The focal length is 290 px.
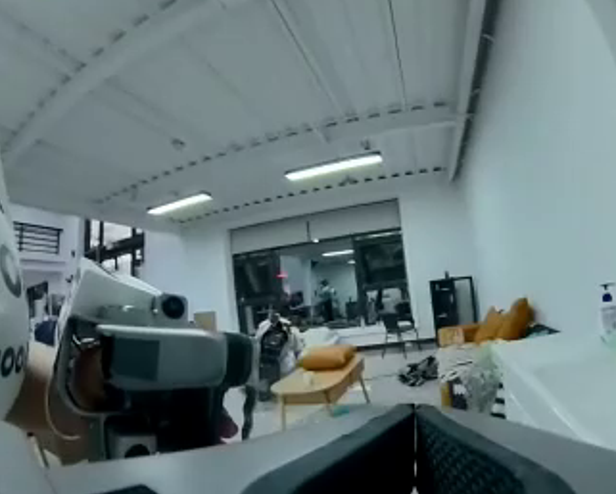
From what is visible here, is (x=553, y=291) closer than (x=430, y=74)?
Yes

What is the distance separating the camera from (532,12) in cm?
89.1

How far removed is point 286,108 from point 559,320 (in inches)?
114.88

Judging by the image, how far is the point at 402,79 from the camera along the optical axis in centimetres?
234.3

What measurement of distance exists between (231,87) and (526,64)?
2.305 meters

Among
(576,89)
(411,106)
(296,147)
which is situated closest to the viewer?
(576,89)

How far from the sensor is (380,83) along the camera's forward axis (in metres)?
2.431

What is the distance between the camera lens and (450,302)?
12.072 ft

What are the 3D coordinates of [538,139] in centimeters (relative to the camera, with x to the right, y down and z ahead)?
(113.6, -59.9, 112.7)

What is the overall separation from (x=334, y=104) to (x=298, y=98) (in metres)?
0.355

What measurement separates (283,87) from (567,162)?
7.775 ft

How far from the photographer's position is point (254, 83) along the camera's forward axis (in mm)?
2473

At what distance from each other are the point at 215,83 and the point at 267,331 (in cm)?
241.0

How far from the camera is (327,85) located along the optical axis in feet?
8.164

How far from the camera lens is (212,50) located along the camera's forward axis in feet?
6.771

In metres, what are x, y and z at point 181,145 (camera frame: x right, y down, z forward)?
(-1.480, -1.128, 3.378)

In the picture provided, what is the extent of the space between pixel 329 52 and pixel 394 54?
0.519 metres

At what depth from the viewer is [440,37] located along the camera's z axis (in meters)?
1.797

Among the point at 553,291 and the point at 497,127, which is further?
the point at 497,127

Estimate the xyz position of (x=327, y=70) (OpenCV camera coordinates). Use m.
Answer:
(0.076, -1.478, 2.304)

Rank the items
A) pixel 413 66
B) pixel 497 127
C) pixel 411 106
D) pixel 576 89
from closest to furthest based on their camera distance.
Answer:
pixel 576 89
pixel 497 127
pixel 413 66
pixel 411 106

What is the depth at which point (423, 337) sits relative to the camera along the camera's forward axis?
12.300 ft

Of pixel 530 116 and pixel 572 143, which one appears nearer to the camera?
pixel 572 143
